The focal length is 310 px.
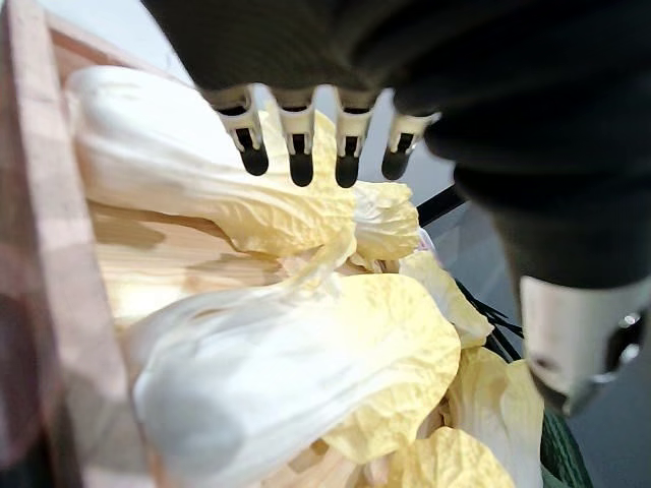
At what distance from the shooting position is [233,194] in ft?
0.658

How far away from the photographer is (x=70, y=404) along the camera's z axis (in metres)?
0.089

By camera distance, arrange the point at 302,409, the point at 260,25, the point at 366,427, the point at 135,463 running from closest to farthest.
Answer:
the point at 260,25 → the point at 135,463 → the point at 302,409 → the point at 366,427

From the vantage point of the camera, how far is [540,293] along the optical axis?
0.074m

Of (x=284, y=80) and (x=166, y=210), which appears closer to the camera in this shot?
(x=284, y=80)

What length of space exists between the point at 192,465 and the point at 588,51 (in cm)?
13.8

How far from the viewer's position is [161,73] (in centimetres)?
21.0

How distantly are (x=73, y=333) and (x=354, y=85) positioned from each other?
11.1 centimetres

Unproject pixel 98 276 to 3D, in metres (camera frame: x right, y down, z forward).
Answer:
(-0.085, 0.008, 0.111)

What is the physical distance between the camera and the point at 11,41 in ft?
0.420

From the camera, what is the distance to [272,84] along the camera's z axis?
7.6 cm

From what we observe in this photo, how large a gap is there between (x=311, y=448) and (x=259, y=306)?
0.381 feet

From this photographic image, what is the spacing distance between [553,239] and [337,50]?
0.056 metres

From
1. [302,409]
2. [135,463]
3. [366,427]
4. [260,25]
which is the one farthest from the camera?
[366,427]

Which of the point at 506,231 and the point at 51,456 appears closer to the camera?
the point at 506,231

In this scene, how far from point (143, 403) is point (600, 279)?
0.130 meters

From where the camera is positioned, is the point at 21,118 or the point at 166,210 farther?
the point at 166,210

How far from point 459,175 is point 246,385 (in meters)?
0.101

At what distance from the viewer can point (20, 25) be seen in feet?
0.442

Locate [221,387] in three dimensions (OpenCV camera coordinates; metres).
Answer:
(-0.040, 0.048, 0.110)

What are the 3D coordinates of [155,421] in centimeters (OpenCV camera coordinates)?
(-5.8, 5.4, 10.0)

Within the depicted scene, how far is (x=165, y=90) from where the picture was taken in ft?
0.560

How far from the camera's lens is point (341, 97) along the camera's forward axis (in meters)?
0.104
